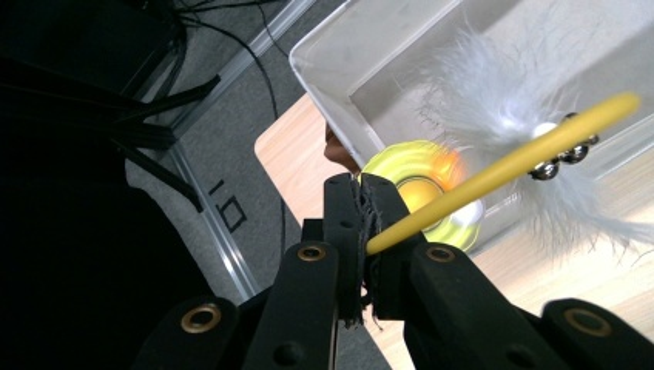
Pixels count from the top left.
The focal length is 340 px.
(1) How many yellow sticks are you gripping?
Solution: You are gripping one yellow stick.
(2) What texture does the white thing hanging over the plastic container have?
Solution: It looks soft and wispy, like fluffy feathers.
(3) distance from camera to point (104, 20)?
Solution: Around 1256 millimetres
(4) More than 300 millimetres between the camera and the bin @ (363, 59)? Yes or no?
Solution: Yes
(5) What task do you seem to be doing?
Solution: Handling a feathered toy wand
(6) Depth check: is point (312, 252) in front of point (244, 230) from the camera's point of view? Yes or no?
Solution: Yes
